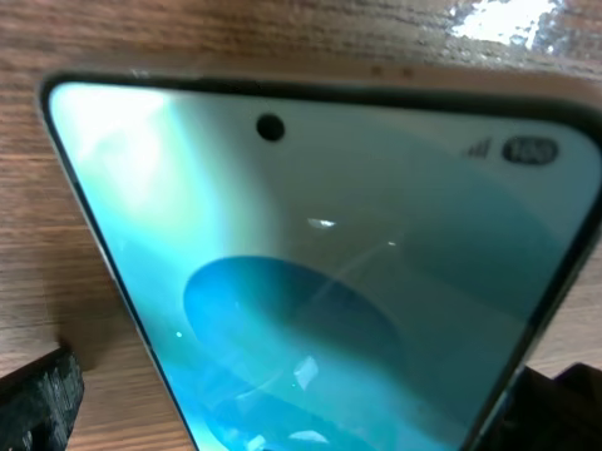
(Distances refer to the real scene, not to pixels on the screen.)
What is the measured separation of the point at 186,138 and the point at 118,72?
0.015m

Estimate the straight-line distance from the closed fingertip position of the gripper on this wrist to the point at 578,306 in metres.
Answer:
0.138

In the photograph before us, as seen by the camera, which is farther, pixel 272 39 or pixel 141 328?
pixel 141 328

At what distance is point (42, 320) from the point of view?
0.279 ft

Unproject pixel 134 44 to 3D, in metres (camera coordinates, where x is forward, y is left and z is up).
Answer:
(0.061, 0.026, 0.028)

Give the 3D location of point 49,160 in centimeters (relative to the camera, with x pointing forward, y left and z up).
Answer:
(6.7, 4.3, 1.1)

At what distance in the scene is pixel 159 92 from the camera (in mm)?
60

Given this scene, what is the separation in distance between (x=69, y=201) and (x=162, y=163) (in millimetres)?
21

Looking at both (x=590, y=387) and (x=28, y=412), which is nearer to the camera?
(x=28, y=412)

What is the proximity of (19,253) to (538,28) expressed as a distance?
0.112 m

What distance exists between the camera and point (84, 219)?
0.075 metres

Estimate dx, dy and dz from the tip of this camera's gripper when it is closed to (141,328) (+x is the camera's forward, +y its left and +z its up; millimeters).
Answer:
(-1, 33, 10)

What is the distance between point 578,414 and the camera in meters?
0.067

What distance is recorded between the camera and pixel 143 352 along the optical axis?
0.102 meters

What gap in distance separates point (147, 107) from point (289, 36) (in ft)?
0.087

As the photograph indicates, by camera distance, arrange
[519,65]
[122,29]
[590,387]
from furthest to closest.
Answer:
1. [590,387]
2. [519,65]
3. [122,29]

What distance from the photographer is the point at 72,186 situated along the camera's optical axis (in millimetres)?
71

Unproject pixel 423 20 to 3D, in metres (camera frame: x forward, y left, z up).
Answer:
(0.075, -0.022, 0.037)

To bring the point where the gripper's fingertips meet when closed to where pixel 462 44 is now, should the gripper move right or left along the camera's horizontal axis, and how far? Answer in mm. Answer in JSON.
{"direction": "right", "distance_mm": 36}

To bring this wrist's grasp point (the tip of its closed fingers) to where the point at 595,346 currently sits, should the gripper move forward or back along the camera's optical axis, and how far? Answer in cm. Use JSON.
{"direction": "forward", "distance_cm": 10.6}

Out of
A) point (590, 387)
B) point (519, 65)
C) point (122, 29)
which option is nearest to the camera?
point (122, 29)

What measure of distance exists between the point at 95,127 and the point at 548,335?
0.617 ft

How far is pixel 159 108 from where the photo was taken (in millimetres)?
61

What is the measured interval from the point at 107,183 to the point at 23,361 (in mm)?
54

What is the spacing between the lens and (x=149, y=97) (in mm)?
60

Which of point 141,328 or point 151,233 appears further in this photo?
point 141,328

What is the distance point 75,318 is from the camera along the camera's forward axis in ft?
0.289
